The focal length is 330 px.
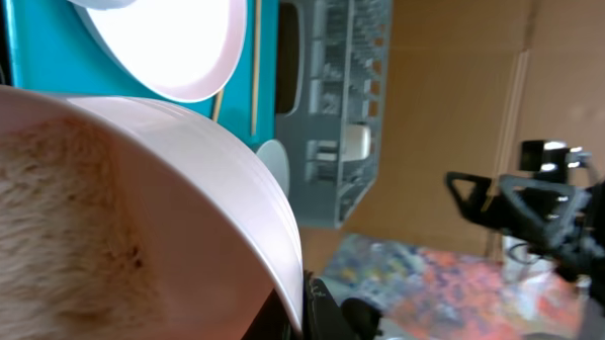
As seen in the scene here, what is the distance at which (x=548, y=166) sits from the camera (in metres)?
0.399

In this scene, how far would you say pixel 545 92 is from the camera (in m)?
0.860

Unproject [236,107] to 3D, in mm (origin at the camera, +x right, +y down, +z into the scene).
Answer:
(-75, -70, 371)

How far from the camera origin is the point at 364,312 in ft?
1.701

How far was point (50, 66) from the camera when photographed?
181mm

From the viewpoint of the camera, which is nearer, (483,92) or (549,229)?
(549,229)

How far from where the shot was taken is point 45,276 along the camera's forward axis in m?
0.120

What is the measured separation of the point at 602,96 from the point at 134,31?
106.0 cm

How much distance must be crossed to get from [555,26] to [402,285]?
86.5cm

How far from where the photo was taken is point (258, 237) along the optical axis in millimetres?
72

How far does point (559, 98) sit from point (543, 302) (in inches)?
24.30

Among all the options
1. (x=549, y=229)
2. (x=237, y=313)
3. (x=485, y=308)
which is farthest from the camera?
(x=485, y=308)

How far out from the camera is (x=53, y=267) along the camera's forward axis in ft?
0.398

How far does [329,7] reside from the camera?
443 mm

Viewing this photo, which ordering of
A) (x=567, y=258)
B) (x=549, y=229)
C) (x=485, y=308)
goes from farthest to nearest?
(x=485, y=308) → (x=567, y=258) → (x=549, y=229)

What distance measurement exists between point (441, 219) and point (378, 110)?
37.5 centimetres

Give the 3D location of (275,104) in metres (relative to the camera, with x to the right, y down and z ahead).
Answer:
(-0.039, -0.095, 0.483)

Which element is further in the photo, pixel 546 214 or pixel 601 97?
pixel 601 97

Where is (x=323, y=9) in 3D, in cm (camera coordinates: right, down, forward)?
(2.8, -21.5, 44.3)

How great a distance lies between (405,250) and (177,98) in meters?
1.011

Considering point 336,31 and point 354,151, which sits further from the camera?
point 354,151

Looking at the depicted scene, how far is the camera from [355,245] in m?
1.147

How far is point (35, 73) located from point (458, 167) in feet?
3.178
